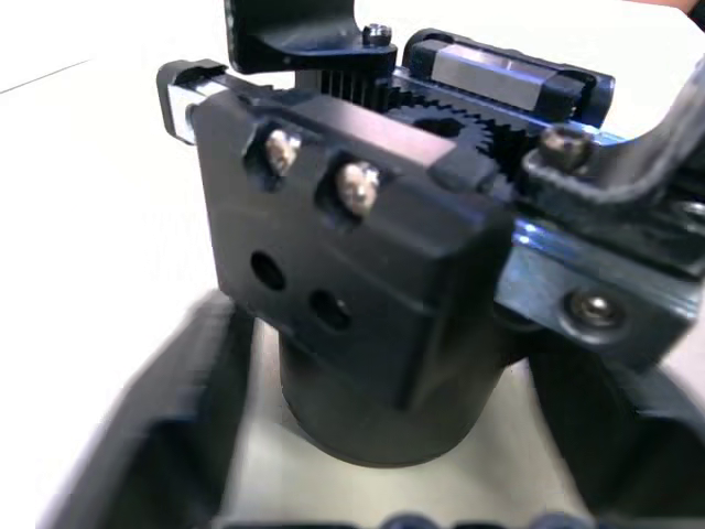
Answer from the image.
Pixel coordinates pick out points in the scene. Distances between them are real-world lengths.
range point column 55, row 255 to point column 220, row 69 ... 88 mm
point column 566, row 387 depth (from camera) ... 70 mm
depth diff point column 55, row 255 - point column 408, row 466 ... 37 mm
line length point column 408, row 466 to point column 486, row 128 ... 63 mm
range to point column 239, row 436 ... 71 mm
point column 400, row 433 distance from viewpoint ... 74 mm
point column 220, row 69 distance to camera ... 65 mm
